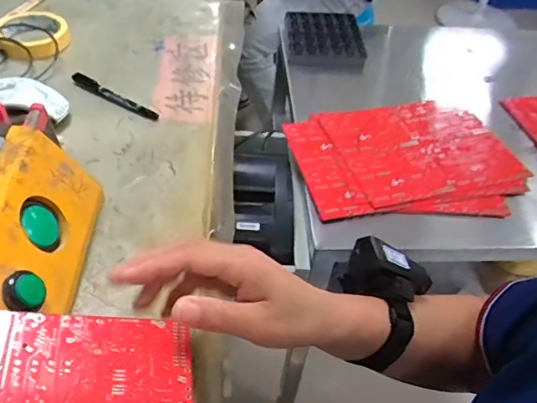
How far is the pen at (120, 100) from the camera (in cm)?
60.6
